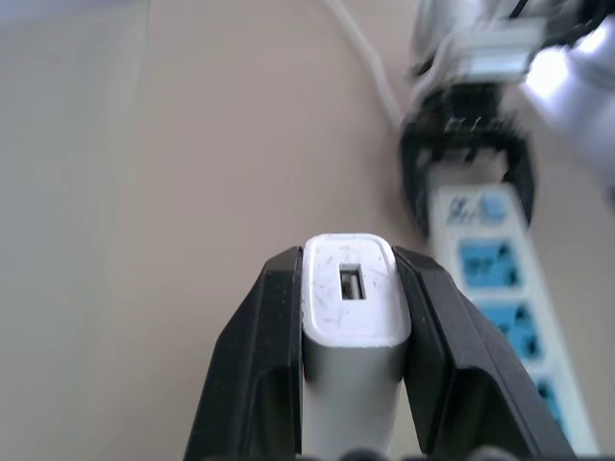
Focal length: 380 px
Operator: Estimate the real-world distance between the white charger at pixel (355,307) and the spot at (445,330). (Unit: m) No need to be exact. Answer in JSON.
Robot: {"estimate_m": 0.02}
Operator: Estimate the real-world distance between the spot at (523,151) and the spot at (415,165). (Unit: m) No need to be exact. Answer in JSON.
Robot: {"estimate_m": 0.07}
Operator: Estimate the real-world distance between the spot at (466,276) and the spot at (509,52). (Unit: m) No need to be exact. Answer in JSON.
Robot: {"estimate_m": 0.15}
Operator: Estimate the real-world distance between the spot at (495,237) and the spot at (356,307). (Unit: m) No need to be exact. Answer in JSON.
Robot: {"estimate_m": 0.19}
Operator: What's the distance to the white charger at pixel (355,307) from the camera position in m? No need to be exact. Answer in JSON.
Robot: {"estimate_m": 0.08}
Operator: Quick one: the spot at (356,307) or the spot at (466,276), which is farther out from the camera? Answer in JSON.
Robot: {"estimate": "spot at (466,276)"}
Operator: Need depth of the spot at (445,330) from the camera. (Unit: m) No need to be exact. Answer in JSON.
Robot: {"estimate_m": 0.06}
